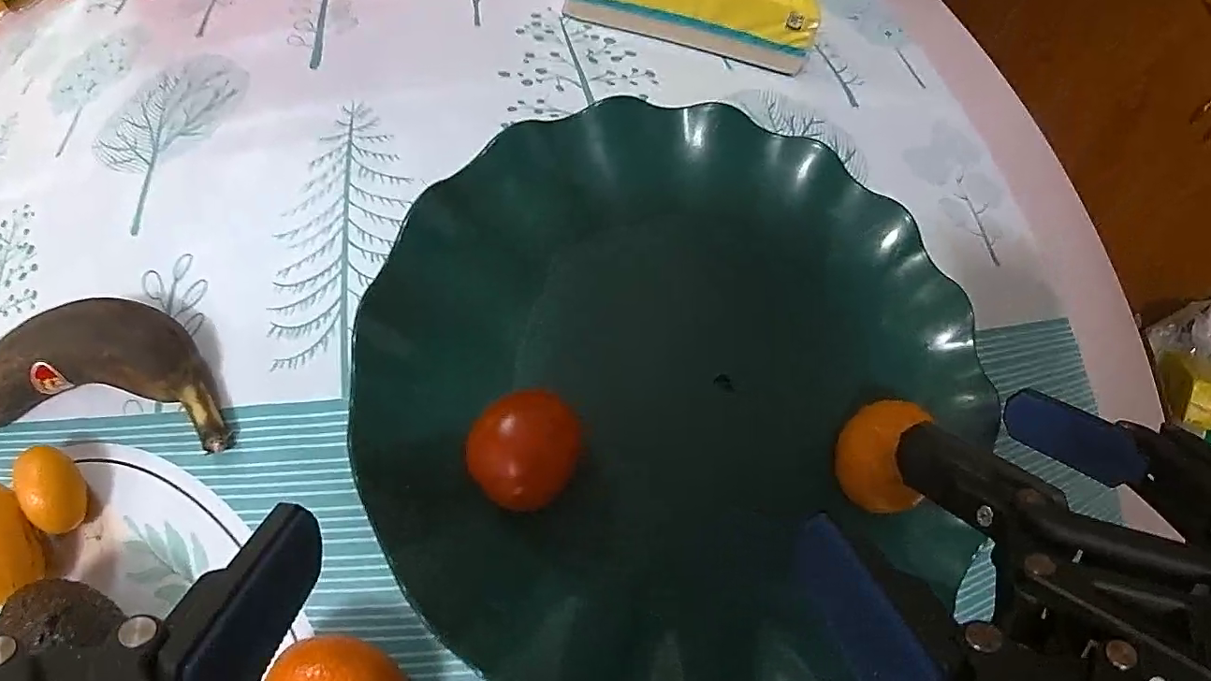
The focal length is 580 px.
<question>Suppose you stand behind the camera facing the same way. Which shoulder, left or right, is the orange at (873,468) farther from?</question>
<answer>Left</answer>
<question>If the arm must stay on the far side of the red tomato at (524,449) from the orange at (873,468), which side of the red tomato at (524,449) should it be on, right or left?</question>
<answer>Left</answer>
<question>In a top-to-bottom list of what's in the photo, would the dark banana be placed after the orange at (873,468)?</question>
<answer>No</answer>
